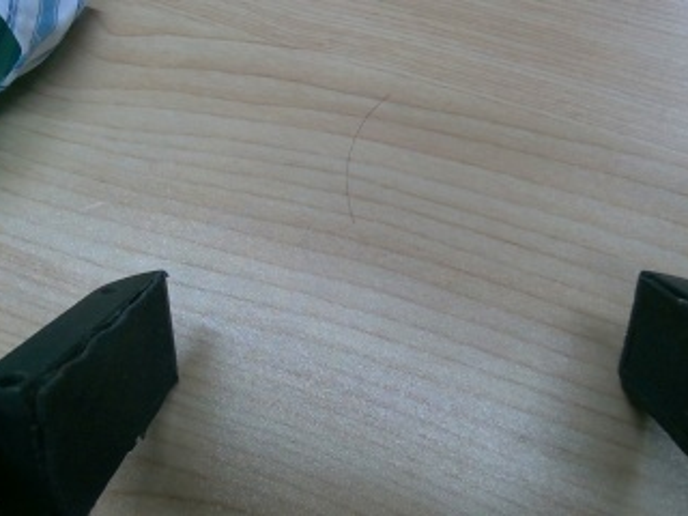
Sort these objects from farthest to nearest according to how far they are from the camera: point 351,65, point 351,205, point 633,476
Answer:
1. point 351,65
2. point 351,205
3. point 633,476

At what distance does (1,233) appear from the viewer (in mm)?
113

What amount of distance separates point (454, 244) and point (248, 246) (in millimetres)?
48

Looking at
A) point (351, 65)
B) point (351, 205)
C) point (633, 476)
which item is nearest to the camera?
point (633, 476)

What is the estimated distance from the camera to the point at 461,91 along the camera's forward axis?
0.130 m

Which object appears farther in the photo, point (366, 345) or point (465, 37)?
point (465, 37)

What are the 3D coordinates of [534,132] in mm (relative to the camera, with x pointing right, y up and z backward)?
(51, 33, -123)

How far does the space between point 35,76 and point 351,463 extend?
0.138 metres

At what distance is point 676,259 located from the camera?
0.343 feet

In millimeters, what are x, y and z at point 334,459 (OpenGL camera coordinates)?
(-2, -38, -88)

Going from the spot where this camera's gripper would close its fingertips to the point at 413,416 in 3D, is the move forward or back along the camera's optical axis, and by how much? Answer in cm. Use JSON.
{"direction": "back", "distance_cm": 2.1}

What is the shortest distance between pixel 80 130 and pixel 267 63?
54 millimetres

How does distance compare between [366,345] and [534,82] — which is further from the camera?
[534,82]

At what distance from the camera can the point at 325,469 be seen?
0.087 meters

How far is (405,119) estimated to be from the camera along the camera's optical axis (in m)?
0.126

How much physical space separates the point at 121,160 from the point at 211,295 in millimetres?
48

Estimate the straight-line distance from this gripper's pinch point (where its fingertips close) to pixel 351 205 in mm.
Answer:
22

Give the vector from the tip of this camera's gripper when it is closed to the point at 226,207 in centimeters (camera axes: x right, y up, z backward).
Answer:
(-4.0, 1.9, -0.2)

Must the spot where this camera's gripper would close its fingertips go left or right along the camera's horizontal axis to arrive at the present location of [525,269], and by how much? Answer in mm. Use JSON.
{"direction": "right", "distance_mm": 29}

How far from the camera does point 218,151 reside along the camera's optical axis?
122 mm

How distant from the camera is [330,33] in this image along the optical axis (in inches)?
5.60

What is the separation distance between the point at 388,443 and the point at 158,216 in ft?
0.244

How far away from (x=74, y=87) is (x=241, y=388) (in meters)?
0.102

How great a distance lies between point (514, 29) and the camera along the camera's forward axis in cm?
14.1

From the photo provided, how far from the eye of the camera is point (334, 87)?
132 mm

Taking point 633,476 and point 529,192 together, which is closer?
point 633,476

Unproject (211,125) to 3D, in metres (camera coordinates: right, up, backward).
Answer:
(-0.035, 0.036, -0.126)
